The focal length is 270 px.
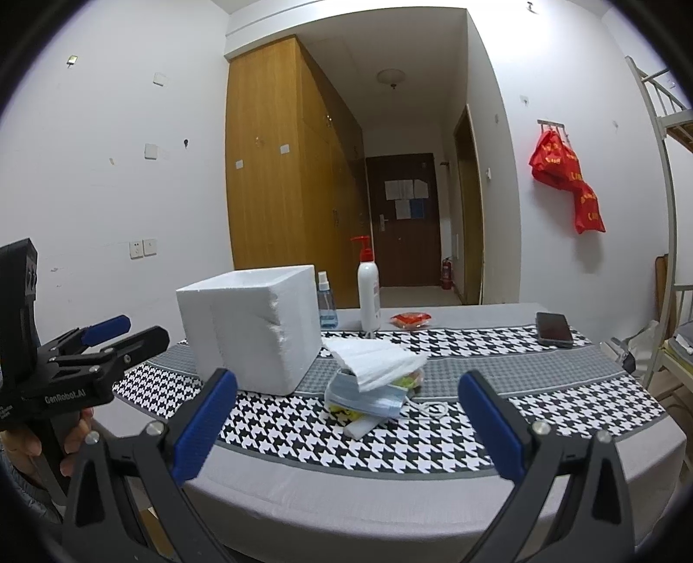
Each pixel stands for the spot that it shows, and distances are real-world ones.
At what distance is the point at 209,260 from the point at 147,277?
509 mm

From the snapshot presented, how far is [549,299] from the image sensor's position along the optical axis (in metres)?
1.229

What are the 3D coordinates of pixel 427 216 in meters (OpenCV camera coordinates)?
(1.212, -1.180, 3.761)

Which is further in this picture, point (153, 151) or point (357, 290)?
point (357, 290)

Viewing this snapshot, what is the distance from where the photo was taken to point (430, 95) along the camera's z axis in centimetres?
241.6

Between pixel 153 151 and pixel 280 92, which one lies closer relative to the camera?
pixel 153 151

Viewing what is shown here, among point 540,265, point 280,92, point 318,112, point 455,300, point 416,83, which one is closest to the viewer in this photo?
point 540,265

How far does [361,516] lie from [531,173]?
1.608 metres

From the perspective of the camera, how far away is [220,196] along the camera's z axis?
1.612 meters

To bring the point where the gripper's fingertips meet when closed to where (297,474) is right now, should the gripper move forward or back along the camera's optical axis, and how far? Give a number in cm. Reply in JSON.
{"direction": "forward", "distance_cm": 8.6}

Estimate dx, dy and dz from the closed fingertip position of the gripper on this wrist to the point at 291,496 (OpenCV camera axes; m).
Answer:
(-0.053, 0.149, 0.058)

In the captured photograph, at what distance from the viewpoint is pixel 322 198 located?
75.27 inches

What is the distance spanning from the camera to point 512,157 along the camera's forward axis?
1.131 m

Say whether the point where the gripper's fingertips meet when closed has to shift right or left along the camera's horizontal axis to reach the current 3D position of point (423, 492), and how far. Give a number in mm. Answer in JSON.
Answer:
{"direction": "right", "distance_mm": 67}

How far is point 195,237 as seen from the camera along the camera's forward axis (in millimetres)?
1411

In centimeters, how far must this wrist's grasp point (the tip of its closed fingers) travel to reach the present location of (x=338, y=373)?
16.0

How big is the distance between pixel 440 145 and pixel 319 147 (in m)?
2.524

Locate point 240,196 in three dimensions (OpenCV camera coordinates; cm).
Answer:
(-74.3, -68.0, 165.4)

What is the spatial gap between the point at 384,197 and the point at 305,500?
13.358 ft

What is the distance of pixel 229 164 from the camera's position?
161.0cm

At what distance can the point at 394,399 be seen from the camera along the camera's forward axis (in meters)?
0.280

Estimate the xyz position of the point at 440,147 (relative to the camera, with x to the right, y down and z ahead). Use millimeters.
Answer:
(1412, -2230, 3416)

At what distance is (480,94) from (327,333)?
196.0 centimetres

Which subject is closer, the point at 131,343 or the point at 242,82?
the point at 131,343

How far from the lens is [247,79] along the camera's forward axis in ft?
4.609

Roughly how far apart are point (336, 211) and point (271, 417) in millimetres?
2176

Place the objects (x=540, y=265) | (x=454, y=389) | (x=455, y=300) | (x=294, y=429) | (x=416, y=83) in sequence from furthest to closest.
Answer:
(x=455, y=300) > (x=416, y=83) > (x=540, y=265) > (x=454, y=389) > (x=294, y=429)
